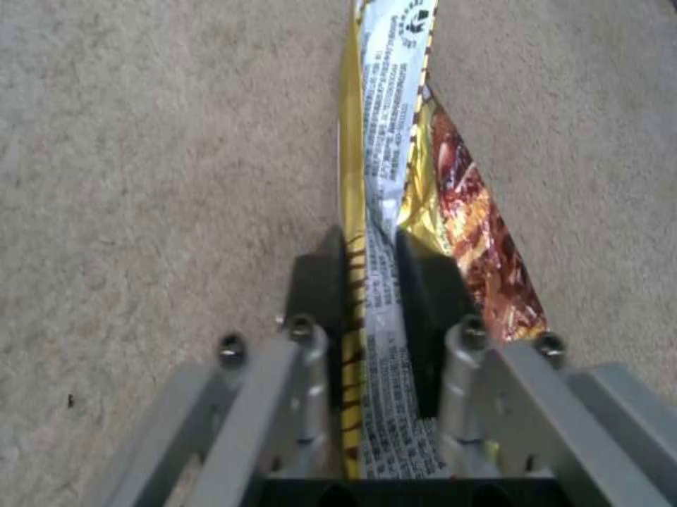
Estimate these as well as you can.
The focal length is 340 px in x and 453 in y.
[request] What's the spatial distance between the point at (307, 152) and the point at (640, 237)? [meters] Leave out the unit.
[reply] 0.192
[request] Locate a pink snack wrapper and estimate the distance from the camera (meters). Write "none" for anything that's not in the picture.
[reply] none
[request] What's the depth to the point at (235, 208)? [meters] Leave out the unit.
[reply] 0.144
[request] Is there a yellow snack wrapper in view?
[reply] Yes.
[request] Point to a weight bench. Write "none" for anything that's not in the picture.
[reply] none
